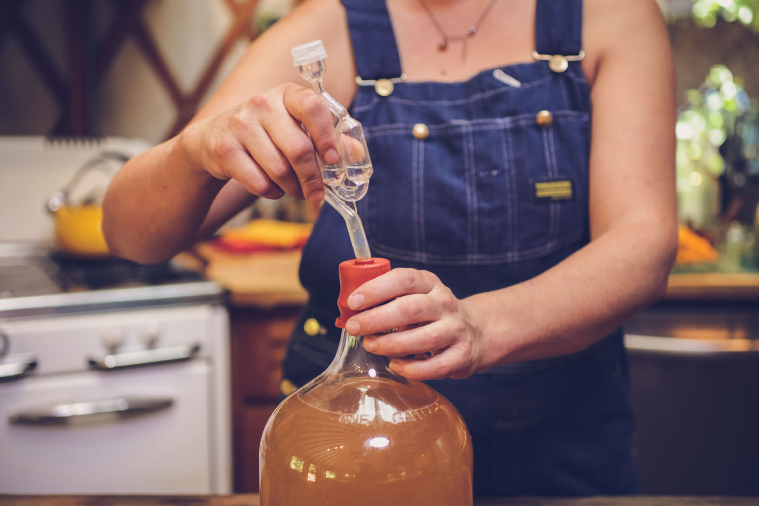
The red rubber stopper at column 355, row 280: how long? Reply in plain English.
The physical length of the red rubber stopper at column 355, row 280 comes to roughly 6 centimetres.
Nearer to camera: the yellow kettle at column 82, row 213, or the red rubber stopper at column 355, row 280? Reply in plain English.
The nearer to the camera, of the yellow kettle at column 82, row 213 and the red rubber stopper at column 355, row 280, is the red rubber stopper.
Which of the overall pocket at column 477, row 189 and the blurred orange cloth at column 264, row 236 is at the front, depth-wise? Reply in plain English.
From the camera's viewpoint, the closer of the overall pocket at column 477, row 189 and the blurred orange cloth at column 264, row 236 is the overall pocket.
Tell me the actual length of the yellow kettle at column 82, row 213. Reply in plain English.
The physical length of the yellow kettle at column 82, row 213 comes to roughly 19 centimetres.
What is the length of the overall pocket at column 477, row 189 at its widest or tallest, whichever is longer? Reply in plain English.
Judging from the image, the overall pocket at column 477, row 189 is about 24 centimetres long.
